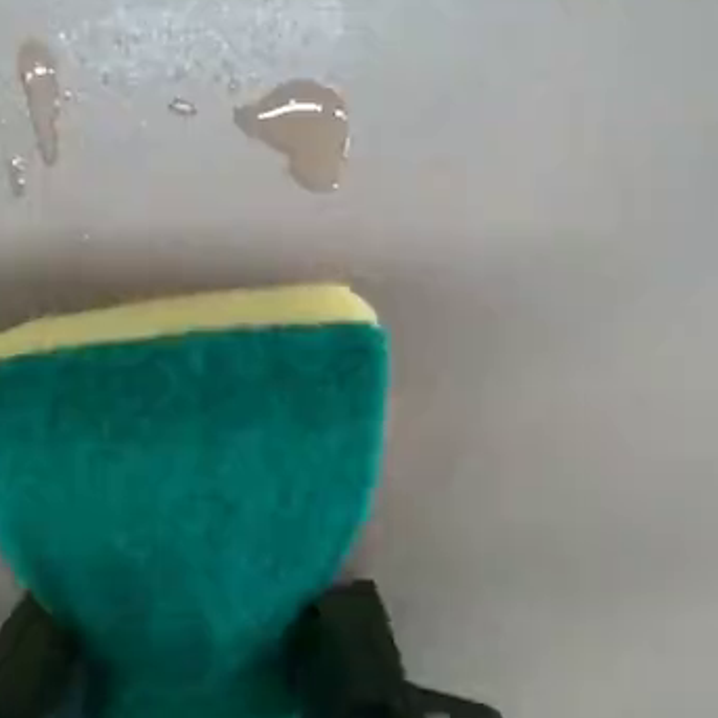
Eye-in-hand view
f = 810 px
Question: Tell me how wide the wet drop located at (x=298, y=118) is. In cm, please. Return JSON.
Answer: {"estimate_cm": 1.8}

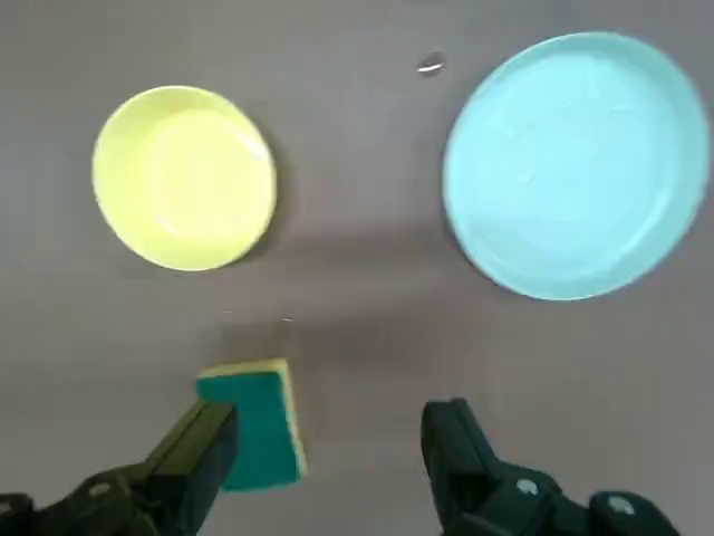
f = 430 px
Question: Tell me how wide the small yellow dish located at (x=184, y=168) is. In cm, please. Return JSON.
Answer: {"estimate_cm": 11.9}

